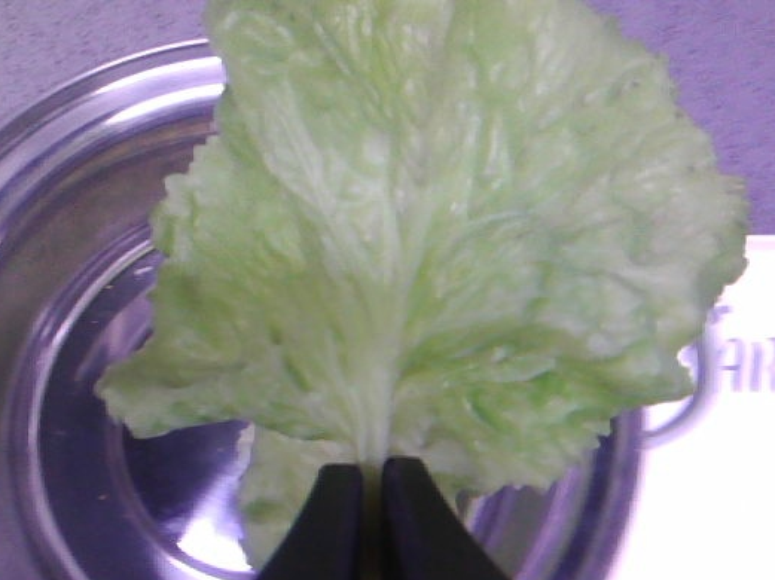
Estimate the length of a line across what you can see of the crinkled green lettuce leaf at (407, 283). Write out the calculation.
Actual size ≈ 10.9 cm
Edges: (155, 283), (731, 283)
Size in the image = 731 - 155 = 576 px
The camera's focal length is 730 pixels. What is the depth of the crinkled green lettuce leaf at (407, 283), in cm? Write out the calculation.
Distance = focal length × actual size / size in the image = 730 × 10.9 / 576 = 13.8 cm
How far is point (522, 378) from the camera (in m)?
0.14
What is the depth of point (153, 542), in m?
0.28
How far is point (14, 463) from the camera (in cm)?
26.4
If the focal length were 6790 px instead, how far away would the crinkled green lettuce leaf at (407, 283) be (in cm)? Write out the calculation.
Distance = focal length × actual size / size in the image = 6790 × 10.9 / 576 = 128.5 cm
